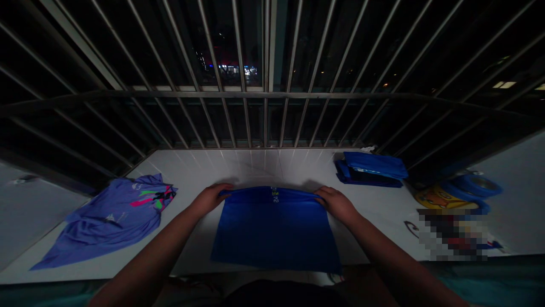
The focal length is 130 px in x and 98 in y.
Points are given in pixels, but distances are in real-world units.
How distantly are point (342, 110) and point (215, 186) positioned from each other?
0.764 m

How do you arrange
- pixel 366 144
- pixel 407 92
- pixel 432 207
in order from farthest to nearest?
pixel 366 144, pixel 407 92, pixel 432 207

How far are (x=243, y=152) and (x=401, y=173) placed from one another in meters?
0.856

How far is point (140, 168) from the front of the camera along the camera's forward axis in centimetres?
79.3

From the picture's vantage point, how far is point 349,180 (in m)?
0.633

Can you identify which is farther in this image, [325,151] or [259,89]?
[325,151]

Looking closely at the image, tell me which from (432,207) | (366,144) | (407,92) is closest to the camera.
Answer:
(432,207)

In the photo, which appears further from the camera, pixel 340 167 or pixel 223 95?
pixel 340 167

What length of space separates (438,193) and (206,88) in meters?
1.129

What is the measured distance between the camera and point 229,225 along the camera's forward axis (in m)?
0.463

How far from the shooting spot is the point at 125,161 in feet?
2.279

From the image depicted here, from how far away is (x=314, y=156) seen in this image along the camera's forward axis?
96.9 cm

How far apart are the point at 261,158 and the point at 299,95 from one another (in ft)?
1.966

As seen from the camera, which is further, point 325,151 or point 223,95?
point 325,151

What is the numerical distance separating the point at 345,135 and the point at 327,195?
59.0cm

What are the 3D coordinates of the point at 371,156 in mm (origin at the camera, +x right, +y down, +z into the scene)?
(523, 46, 672)

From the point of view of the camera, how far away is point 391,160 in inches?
25.18

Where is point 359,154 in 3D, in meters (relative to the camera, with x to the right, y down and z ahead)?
(0.462, 0.034, 0.674)

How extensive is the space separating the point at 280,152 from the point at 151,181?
0.738 meters

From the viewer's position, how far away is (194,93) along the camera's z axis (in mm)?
578

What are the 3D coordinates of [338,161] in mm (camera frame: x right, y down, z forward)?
(396, 88, 748)

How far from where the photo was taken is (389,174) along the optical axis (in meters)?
0.599

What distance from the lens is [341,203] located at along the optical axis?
413 mm
